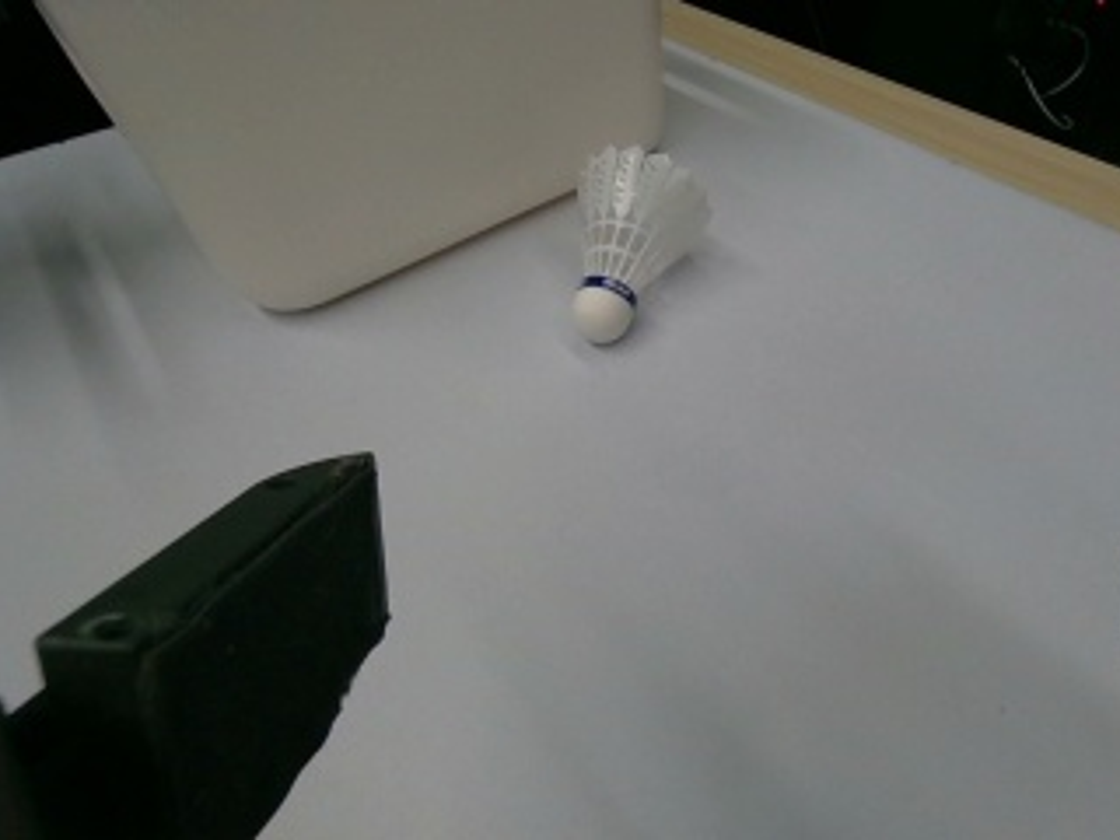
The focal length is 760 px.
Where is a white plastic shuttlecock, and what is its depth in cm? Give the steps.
Location: (645, 208)
Edge pixels: (587, 244), (692, 247)
Size in the image = √((692 - 587)² + (247 - 244)²) = 105 px
Physical size ≈ 4.9 cm
Depth = focal length × physical size / size in the image = 760 × 4.9 / 105 = 35.5 cm
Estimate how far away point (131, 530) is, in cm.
27.6
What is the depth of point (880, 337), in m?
0.324
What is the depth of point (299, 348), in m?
0.340
